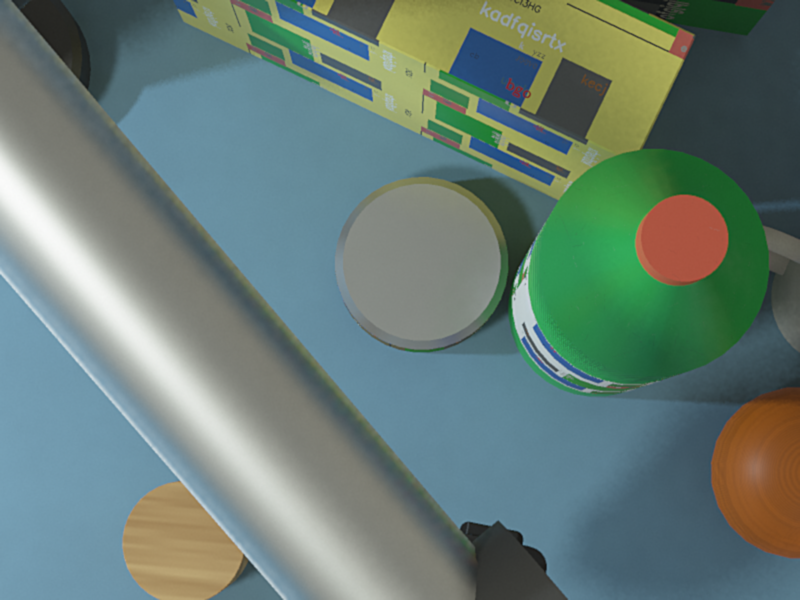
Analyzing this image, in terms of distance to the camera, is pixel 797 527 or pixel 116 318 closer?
pixel 116 318

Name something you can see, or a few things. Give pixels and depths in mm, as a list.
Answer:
- can (421, 264): 940 mm
- bottle (639, 274): 688 mm

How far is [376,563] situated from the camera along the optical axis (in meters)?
0.54

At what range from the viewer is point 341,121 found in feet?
3.22

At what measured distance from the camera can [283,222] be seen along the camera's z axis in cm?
97.7

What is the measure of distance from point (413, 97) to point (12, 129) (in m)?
0.39

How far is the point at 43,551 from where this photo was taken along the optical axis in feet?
3.16

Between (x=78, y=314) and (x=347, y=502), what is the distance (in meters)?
0.09

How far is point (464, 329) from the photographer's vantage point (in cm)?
93.8

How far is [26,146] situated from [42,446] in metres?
0.47

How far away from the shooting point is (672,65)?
31.73 inches

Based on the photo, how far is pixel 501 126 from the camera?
2.820 ft

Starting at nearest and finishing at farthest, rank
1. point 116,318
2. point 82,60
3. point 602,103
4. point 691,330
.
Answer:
point 116,318 < point 691,330 < point 602,103 < point 82,60

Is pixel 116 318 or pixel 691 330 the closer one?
pixel 116 318

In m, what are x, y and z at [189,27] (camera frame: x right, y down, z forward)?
(-0.108, -0.139, 0.986)

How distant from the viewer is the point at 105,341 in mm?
534

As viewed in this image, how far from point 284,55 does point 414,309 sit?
14.0 centimetres

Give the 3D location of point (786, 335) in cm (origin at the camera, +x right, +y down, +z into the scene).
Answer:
(19.3, 1.8, 96.5)
